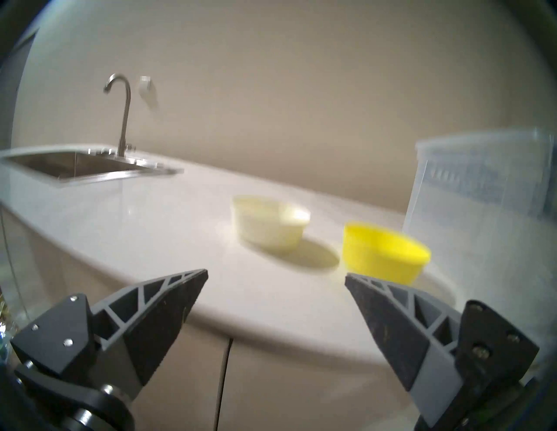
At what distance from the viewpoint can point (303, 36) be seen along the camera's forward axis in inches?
38.97

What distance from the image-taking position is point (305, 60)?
3.358 feet

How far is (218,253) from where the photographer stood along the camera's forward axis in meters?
0.242

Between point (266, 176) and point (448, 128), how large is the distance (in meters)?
1.055

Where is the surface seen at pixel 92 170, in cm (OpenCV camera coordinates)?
(-73.1, -17.3, 73.2)

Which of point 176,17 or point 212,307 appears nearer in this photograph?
point 212,307

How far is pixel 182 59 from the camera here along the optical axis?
1.070 meters

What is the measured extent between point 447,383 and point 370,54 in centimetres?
136.2

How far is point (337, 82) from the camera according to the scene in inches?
40.87

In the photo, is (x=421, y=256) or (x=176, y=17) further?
(x=176, y=17)

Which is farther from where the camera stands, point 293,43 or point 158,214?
point 293,43

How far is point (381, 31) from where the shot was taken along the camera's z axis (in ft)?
3.067

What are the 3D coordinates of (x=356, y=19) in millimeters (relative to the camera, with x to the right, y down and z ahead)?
(422, -1033, 933)

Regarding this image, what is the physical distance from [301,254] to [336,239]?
0.395 feet

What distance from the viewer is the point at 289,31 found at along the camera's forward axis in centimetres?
98.9

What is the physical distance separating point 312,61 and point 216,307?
1.246 m

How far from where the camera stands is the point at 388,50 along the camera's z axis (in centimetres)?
96.1

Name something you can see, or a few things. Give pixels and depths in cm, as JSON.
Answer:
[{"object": "cream bowl", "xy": [269, 222], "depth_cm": 25.6}]
